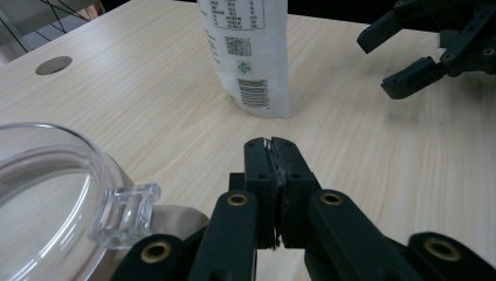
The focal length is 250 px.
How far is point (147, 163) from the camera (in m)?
0.223
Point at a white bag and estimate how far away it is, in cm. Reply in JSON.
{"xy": [245, 22], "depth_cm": 17.8}
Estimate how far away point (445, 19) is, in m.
0.232
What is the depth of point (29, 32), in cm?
122.1
